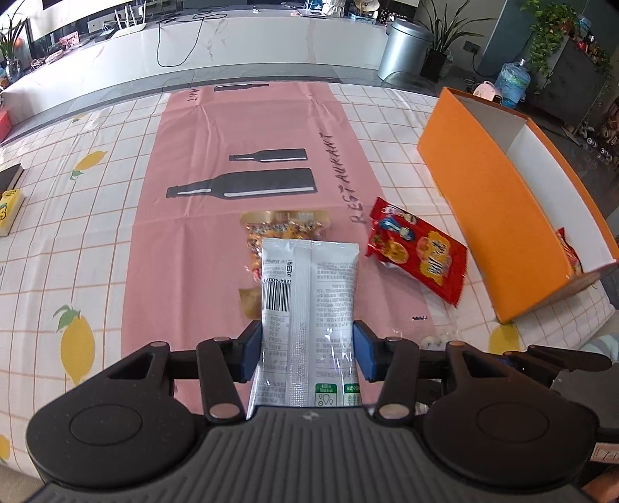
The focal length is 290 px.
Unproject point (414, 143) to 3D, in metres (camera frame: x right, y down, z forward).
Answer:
(0.171, -0.189, 0.423)

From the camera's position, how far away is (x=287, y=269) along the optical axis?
6.41 inches

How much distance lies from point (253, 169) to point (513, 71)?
2.512m

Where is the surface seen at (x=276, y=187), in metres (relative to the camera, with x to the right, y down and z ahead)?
(-0.038, -0.083, 0.328)

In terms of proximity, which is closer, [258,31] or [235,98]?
[235,98]

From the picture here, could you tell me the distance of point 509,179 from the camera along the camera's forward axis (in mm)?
243

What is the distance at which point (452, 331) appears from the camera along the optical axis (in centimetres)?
26.4

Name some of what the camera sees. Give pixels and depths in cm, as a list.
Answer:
- white packet (309, 306): 15.2 cm

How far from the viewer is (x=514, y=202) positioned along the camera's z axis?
24.2 centimetres

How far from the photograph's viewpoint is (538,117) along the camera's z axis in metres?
1.903

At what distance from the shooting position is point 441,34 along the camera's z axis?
1.371m

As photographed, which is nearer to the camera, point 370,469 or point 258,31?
point 370,469

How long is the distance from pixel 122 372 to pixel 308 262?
0.378ft

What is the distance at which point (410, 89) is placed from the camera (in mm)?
1468

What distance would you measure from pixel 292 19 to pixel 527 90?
83.80 inches

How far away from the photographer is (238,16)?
111.0 cm

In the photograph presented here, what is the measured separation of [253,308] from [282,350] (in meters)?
0.117

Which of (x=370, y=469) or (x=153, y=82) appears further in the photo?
(x=153, y=82)
